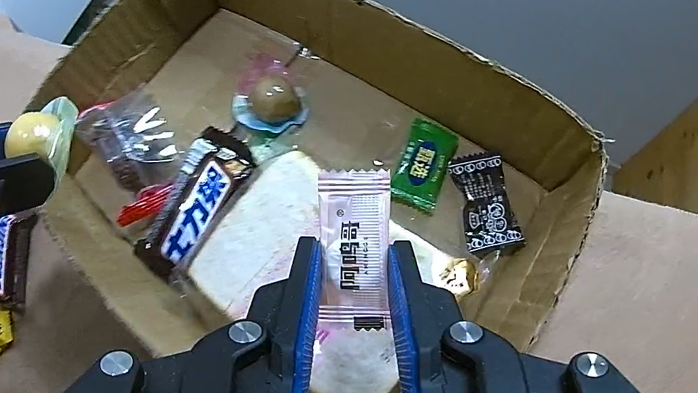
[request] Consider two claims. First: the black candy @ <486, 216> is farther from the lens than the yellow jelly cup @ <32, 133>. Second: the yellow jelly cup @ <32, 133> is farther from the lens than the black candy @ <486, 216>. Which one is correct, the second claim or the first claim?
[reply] The first claim
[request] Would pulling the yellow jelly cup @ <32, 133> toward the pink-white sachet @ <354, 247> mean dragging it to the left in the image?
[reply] No
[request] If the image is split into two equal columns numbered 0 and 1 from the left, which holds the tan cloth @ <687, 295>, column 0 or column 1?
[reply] Column 1
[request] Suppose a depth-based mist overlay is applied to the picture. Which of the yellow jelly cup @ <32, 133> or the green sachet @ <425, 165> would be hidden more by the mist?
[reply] The green sachet
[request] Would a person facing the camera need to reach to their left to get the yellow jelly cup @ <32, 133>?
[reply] No
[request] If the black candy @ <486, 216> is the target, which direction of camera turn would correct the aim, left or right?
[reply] Right
